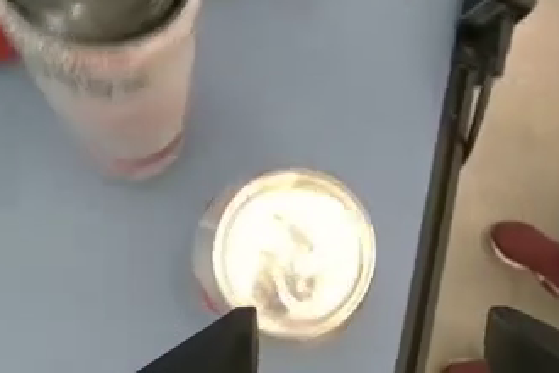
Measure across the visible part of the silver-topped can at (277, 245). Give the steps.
True size ≈ 6.2 cm
Edges: (206, 211), (368, 289)
Size in pixels = √((368 − 206)² + (289 − 211)²) = 180 px
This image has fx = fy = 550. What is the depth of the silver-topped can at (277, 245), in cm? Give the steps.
Distance = focal length × true size ÷ size in pixels = 550 × 6.2 ÷ 180 = 18.9 cm
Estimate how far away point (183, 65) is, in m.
0.18
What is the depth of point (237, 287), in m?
0.18
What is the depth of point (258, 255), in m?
0.18
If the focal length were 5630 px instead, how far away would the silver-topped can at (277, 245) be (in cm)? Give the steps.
Distance = focal length × true size ÷ size in pixels = 5630 × 6.2 ÷ 180 = 193.9 cm
